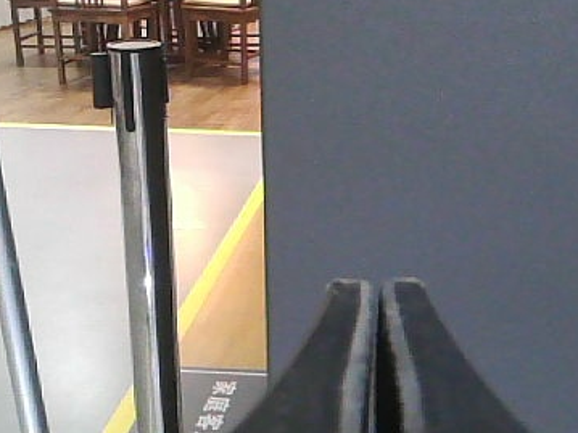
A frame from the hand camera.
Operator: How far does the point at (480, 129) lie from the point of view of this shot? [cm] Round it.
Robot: 49 cm.
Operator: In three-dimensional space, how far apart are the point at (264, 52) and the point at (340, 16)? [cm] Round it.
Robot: 5 cm.
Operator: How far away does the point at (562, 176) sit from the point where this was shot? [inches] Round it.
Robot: 19 in.
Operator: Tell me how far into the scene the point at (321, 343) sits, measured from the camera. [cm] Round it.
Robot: 10 cm.
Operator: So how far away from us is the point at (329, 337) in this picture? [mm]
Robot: 100 mm.
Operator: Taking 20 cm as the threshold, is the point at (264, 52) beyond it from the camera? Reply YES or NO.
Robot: YES.
